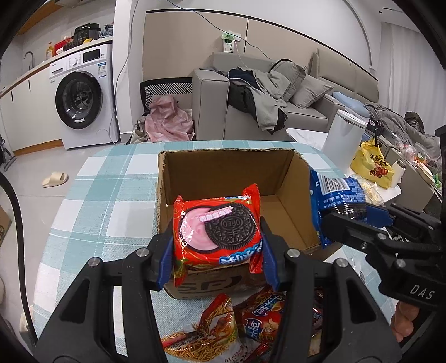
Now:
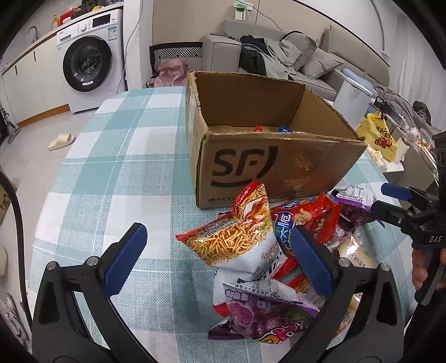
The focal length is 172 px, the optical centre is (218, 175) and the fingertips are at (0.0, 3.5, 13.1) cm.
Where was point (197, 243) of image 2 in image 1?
[169, 351]
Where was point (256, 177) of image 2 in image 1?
[224, 287]
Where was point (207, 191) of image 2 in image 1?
[178, 294]
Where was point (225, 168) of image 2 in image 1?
[189, 288]
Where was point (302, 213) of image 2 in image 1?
[270, 323]
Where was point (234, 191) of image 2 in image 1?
[204, 294]
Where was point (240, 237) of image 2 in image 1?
[204, 351]
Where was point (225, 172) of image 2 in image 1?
[191, 289]
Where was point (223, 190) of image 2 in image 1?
[192, 294]
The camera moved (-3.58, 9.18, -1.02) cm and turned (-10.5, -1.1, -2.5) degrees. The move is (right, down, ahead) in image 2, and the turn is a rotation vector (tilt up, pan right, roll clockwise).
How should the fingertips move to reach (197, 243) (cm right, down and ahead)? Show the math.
Match in image 1: (169, 351)
Lens distortion: too large to triangulate
Depth by eye ≈ 13.6 cm
Right of the camera ≈ -1.8 cm
Down from the camera ≈ 5.7 cm
Offset = (right, down, depth) − fingertips = (-1.8, 5.7, 13.6) − (0.0, 3.5, 13.1) = (-1.8, 2.2, 0.5) cm
Between the fingers? no
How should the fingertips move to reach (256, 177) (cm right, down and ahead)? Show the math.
Match in image 1: (224, 287)
Lens distortion: too large to triangulate
Depth by eye ≈ 18.8 cm
Right of the camera = (x − centre x) × depth ÷ focal length = (256 − 218) × 18.8 ÷ 172 = 4.2 cm
Down from the camera = (y − centre y) × depth ÷ focal length = (177 − 175) × 18.8 ÷ 172 = 0.2 cm
Offset = (right, down, depth) − fingertips = (4.2, 0.2, 18.8) − (0.0, 3.5, 13.1) = (4.2, -3.3, 5.7) cm
Between the fingers? no
